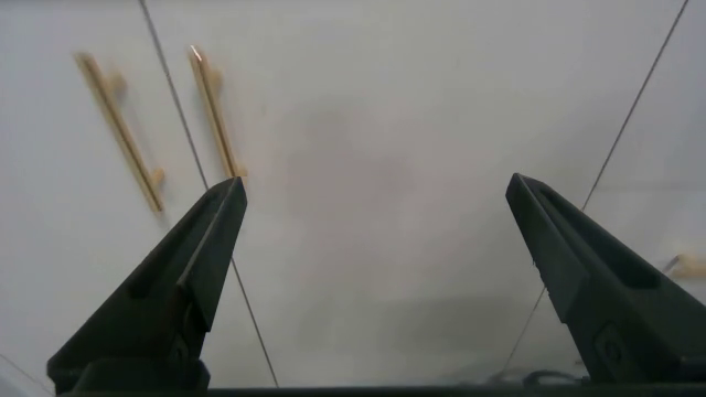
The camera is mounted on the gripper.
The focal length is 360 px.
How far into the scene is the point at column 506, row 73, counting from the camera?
28.2cm
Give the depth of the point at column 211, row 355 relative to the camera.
54.4cm
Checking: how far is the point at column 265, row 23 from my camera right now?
24.9cm
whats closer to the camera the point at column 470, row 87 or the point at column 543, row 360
The point at column 470, row 87
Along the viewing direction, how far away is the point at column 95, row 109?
28.2cm
